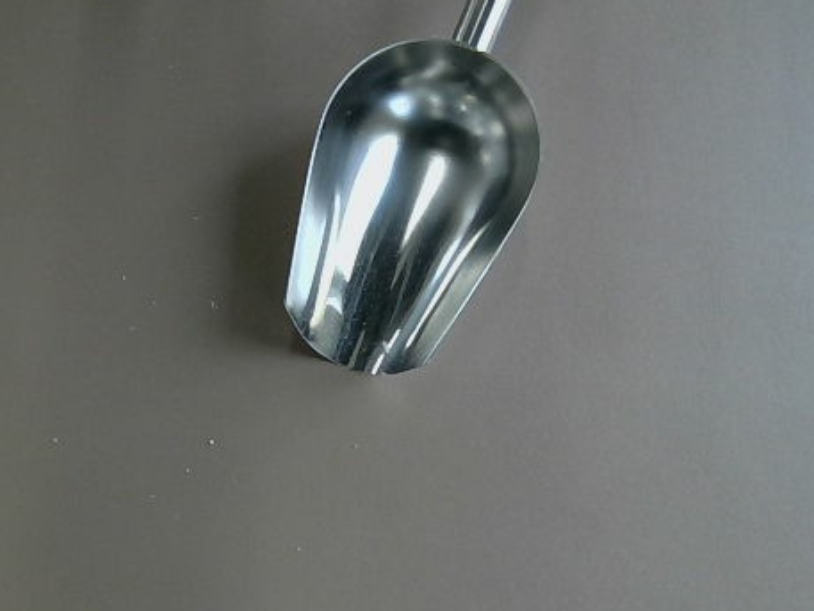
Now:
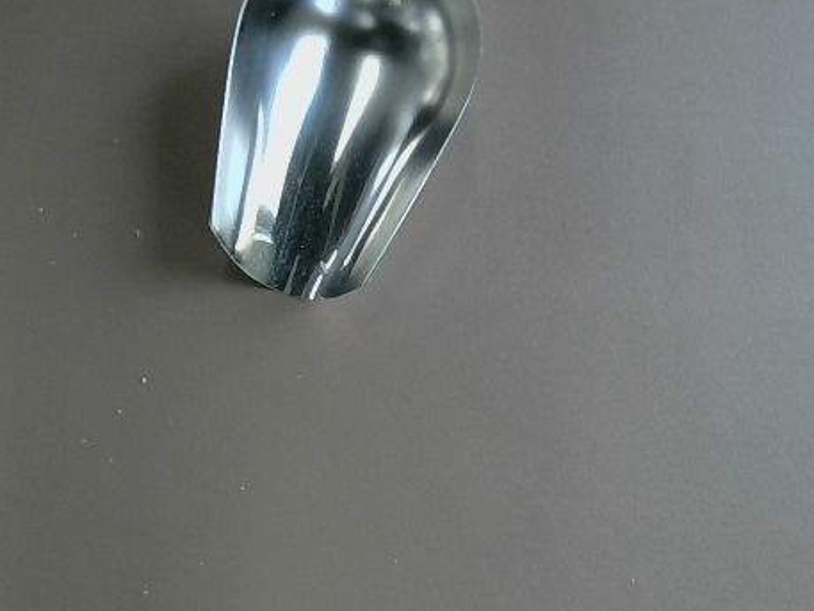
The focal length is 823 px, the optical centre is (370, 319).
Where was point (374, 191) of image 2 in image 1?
[437, 277]
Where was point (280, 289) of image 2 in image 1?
[343, 363]
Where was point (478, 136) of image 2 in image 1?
[530, 230]
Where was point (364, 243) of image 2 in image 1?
[426, 324]
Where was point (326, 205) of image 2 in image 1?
[391, 288]
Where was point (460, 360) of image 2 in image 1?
[507, 437]
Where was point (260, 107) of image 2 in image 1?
[337, 196]
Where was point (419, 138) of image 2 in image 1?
[481, 230]
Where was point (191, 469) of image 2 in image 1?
[251, 528]
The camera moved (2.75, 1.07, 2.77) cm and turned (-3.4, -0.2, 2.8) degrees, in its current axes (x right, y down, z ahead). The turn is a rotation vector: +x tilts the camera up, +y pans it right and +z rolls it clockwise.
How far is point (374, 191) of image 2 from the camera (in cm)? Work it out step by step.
Same point in image 1: (437, 277)
Lens distortion: small
Without the rotation = (437, 277) rotated by (3.4, 0.2, -2.8) degrees = (437, 225)
Shift in x = 437 - 374 = 63 px
Pixels from centre = 437 - 370 = 67 px
Depth = (focal length * move right - pixels from centre * move ahead) / shift = (823 * 2.75 - 67 * 2.77) / 63 = (2263.25 - 185.59) / 63 = 2077.66 / 63 = 33.0 cm
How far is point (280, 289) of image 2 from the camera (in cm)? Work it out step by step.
Same point in image 1: (343, 363)
Lens distortion: small
Without the rotation = (343, 363) rotated by (3.4, 0.2, -2.8) degrees = (347, 315)
Shift in x = 347 - 280 = 67 px
Pixels from centre = 347 - 370 = -23 px
Depth = (focal length * move right - pixels from centre * move ahead) / shift = (823 * 2.75 - (-23) * 2.77) / 67 = (2263.25 - (-63.71)) / 67 = 2326.96 / 67 = 34.7 cm
